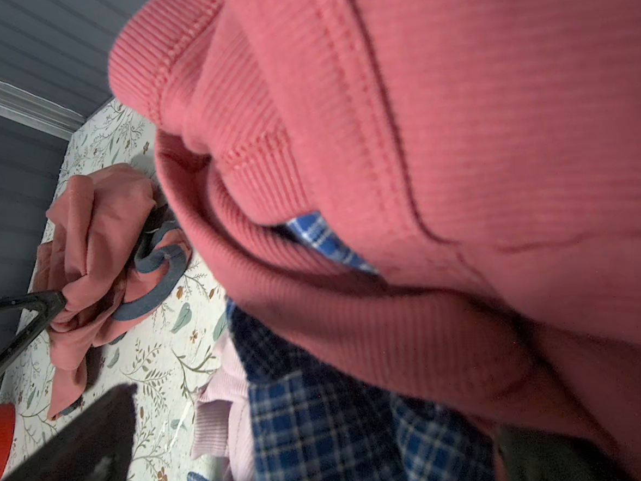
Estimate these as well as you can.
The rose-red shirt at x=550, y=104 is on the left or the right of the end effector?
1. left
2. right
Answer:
2.
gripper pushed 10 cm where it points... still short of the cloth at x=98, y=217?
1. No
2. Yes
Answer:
2.
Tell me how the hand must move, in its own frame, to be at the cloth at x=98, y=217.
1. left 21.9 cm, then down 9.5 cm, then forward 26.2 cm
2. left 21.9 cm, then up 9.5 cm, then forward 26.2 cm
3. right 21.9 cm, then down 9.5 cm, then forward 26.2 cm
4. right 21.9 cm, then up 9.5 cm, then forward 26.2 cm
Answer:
1.
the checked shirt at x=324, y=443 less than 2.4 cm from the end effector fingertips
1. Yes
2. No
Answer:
1.
